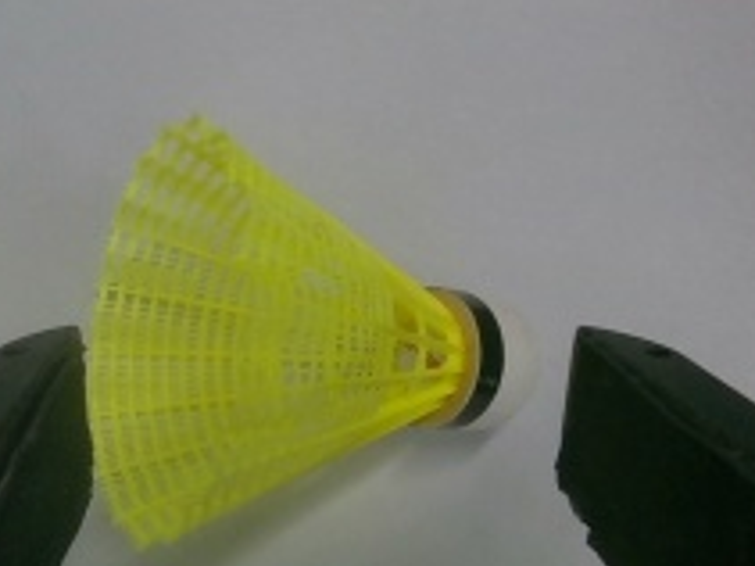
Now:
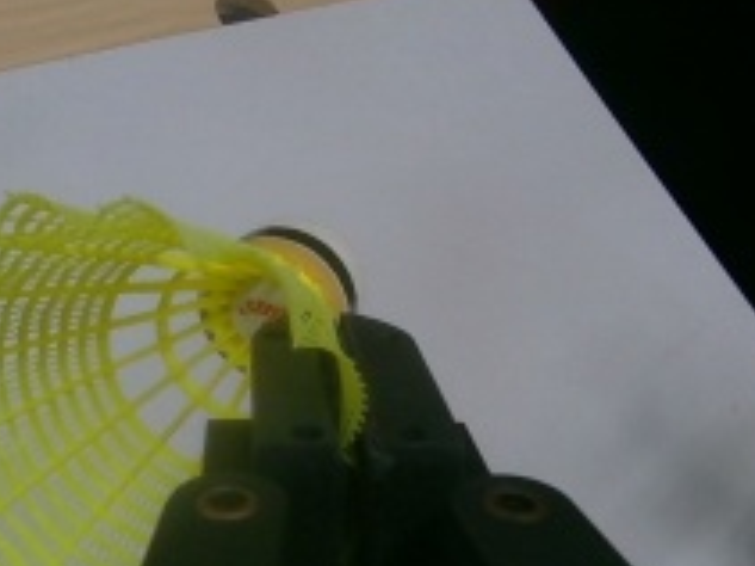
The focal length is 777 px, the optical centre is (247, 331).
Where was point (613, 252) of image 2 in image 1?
out of view
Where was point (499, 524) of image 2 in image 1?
on the gripper
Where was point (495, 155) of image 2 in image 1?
out of view
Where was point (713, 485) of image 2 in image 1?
out of view
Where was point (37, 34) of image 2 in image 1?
out of view
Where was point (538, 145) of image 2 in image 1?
out of view
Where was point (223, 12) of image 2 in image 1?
out of view
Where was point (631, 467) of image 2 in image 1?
out of view
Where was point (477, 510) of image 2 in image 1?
on the gripper
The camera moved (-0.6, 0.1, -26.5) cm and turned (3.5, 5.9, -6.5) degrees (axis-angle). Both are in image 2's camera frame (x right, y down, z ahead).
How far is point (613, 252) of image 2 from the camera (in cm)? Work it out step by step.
Same point in image 1: out of view, so can't triangulate
Estimated depth ≈ 55.9 cm
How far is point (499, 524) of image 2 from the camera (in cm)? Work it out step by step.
Same point in image 1: it moves with the camera, so can't triangulate
Estimated depth ≈ 7.0 cm
